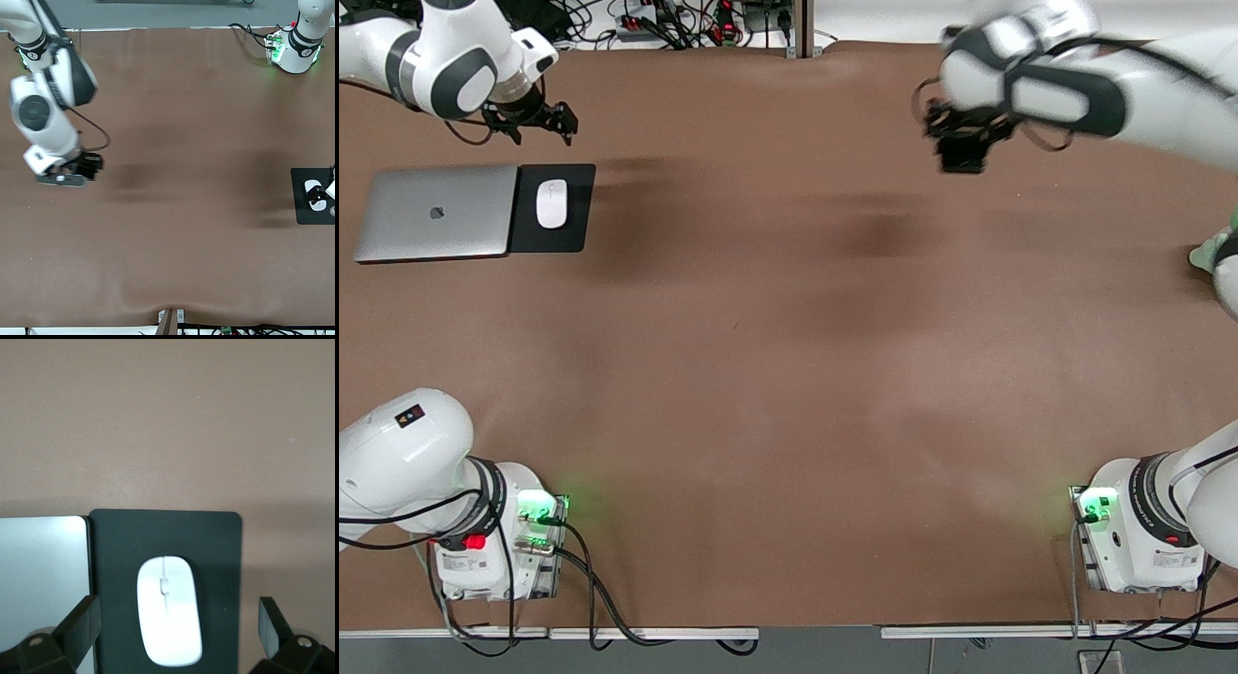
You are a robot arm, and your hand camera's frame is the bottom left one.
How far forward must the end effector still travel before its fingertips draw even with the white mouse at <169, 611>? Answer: About 10.0 centimetres
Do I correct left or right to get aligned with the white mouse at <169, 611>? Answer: Left
